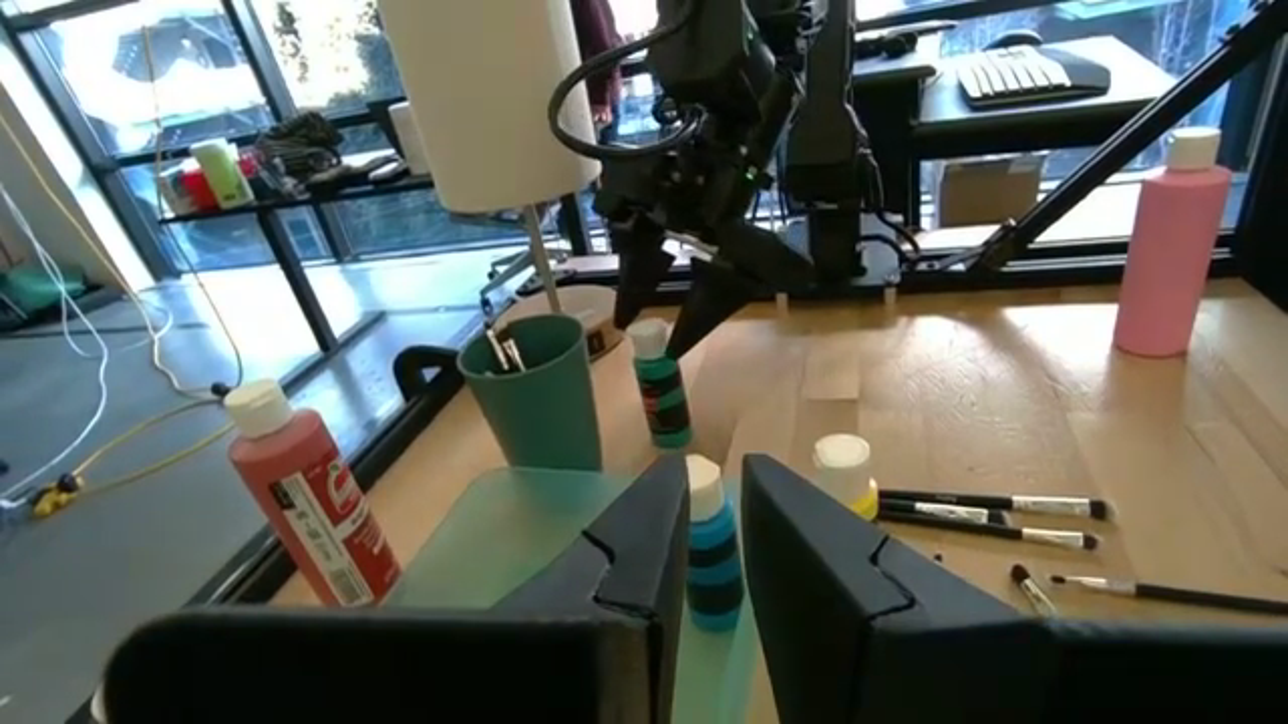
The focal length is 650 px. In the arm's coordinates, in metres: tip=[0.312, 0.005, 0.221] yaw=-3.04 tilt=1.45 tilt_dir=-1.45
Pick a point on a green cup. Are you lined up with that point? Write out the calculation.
Green cup: at (538, 401)
Going straight down, the gripper lands: below the picture
Offset right in the picture ≈ -0.100 m
Offset up in the picture ≈ 0.265 m
Picture right, in the arm's axes = (cos(yaw), sin(yaw)) = (cos(-3.04), sin(-3.04)) = (-0.995, -0.101)
Picture up, in the arm's axes = (-sin(yaw), cos(yaw)) = (0.101, -0.995)
Move = offset right * picture right + offset up * picture up = -0.100 * (-0.995, -0.101) + 0.265 * (0.101, -0.995) = (0.126, -0.254) m
Goal = tip + move = (0.312, 0.005) + (0.126, -0.254) = (0.438, -0.249) m
Length of the move = sqrt(0.126^2 + (-0.254)^2) = 0.284 m
Lined up (within 0.02 m)? 0.284 >= 0.02, so no
